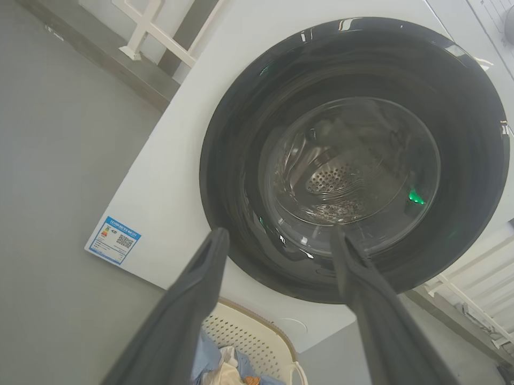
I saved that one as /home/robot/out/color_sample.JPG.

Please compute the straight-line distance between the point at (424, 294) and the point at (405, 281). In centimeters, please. 138.2
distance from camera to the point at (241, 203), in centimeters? 44.2
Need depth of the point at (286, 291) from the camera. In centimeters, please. 50.4
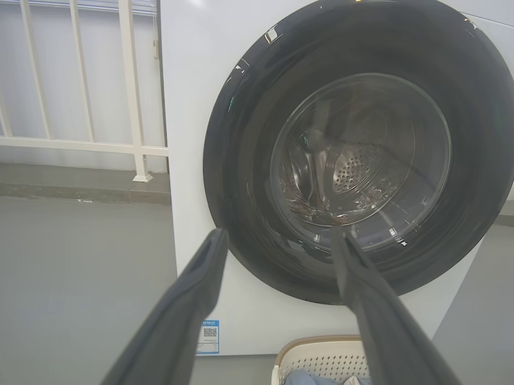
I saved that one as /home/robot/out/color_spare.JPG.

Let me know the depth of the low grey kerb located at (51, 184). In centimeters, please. 125.2
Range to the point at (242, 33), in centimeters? 34.4
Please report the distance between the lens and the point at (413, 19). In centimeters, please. 29.9
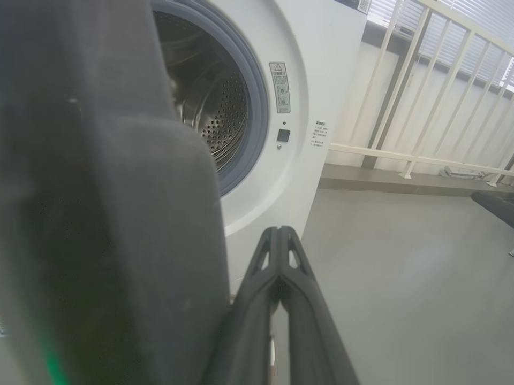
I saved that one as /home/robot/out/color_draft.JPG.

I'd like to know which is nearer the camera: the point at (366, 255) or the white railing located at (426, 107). point at (366, 255)
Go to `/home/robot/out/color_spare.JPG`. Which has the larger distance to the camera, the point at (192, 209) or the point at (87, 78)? point at (87, 78)
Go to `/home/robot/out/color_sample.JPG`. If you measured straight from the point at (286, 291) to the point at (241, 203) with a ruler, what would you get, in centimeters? 20.4
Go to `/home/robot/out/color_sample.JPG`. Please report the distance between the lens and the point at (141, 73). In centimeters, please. 117.7
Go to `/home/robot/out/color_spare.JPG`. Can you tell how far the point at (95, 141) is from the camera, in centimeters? 128.6
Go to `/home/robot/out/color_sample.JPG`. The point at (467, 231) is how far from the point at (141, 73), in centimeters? 127.4
